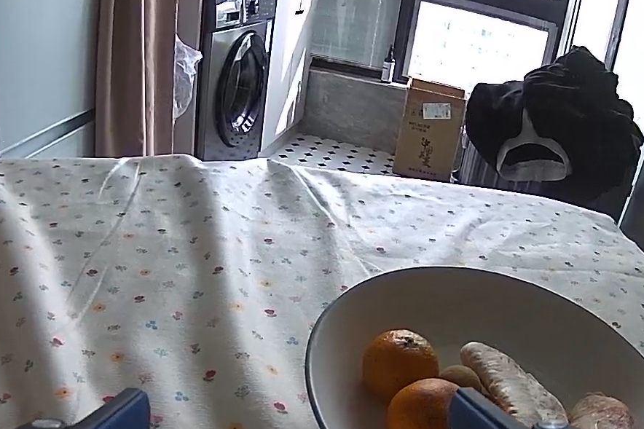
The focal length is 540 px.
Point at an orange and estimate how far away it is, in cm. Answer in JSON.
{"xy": [398, 357], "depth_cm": 26.1}
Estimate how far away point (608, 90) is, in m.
1.107
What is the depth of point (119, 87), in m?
1.156
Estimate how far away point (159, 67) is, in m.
1.247
